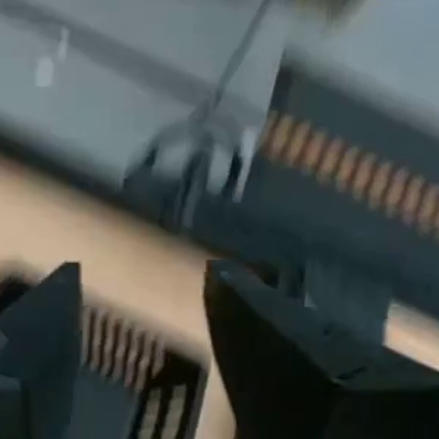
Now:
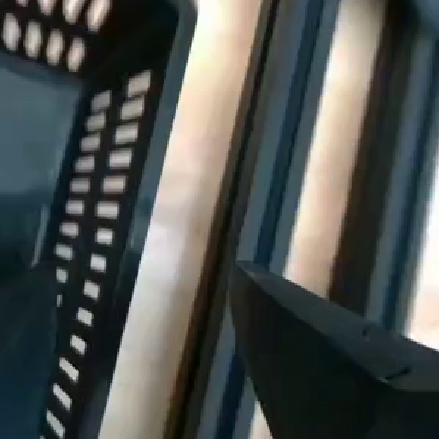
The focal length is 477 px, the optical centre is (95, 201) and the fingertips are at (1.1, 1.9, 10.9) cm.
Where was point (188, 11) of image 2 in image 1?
[206, 366]
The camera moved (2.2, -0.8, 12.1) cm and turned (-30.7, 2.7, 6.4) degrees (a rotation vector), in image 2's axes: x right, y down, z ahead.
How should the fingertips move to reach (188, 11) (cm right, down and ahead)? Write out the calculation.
Match in image 1: (206, 366)
Lens distortion: too large to triangulate
Depth by eye ≈ 11.8 cm
Right of the camera = (x - centre x) · depth / focal length = (188 - 95) · 11.8 / 477 = 2.3 cm
Down from the camera = (y - centre y) · depth / focal length = (11 - 201) · 11.8 / 477 = -4.7 cm
Offset = (right, down, depth) - fingertips = (2.3, -4.7, 11.8) - (1.1, 1.9, 10.9) = (1.2, -6.6, 0.9) cm
Would the fingertips close on that exact spot? no
